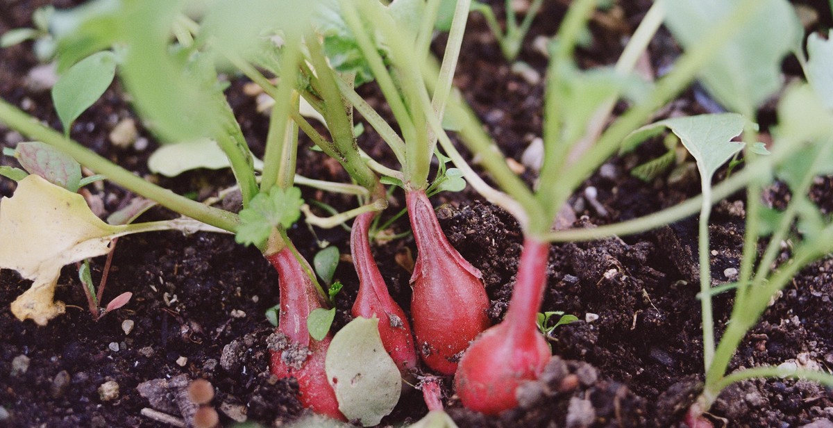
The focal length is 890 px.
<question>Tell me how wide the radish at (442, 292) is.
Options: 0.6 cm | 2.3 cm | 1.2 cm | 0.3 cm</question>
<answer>2.3 cm</answer>
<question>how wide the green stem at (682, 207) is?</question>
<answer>0.3 cm</answer>
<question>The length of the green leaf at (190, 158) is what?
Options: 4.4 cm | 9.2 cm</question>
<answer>4.4 cm</answer>
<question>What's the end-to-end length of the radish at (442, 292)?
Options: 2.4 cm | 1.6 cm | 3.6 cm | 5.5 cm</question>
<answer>5.5 cm</answer>
